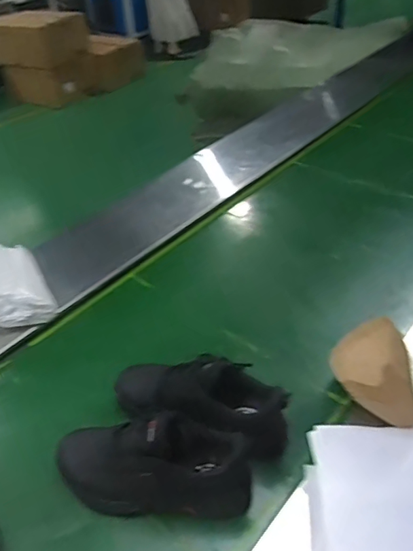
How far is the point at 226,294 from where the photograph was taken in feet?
3.15

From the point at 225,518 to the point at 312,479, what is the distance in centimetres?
13.0

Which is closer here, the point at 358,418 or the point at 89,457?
the point at 89,457

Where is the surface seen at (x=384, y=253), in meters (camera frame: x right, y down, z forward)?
(0.398, -0.051, 1.093)

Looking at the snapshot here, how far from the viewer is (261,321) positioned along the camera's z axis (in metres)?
0.91

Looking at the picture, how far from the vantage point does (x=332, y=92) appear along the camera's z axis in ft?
8.79

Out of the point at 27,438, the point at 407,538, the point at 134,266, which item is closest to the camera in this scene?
the point at 407,538

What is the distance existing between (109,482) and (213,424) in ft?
0.54

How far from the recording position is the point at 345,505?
2.102 ft

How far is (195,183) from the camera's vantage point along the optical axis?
1.22 metres

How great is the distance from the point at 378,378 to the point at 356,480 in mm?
140

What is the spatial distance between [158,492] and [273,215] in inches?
28.16

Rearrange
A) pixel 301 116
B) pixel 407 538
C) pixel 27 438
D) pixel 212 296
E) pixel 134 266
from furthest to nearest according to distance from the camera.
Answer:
pixel 301 116, pixel 134 266, pixel 212 296, pixel 27 438, pixel 407 538

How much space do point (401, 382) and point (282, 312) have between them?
254 mm

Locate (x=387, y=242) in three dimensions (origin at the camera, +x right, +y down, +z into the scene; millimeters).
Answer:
(419, -78, 1130)

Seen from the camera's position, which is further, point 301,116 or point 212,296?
point 301,116

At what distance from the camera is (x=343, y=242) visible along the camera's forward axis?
1038 mm

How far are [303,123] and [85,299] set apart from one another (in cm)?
85.7

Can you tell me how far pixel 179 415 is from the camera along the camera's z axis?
634 mm

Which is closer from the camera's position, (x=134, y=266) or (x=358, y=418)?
(x=358, y=418)

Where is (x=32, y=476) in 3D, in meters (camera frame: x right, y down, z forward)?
(-0.273, 0.316, 0.749)

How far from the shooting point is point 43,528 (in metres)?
0.68

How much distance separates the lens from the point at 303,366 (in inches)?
33.25
